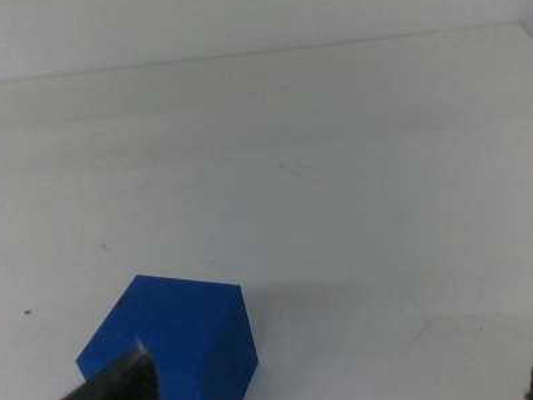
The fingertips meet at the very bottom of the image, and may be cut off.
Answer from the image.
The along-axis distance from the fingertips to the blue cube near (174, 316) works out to 11.6 centimetres.
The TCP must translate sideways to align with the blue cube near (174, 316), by 6.1 centimetres to the left.
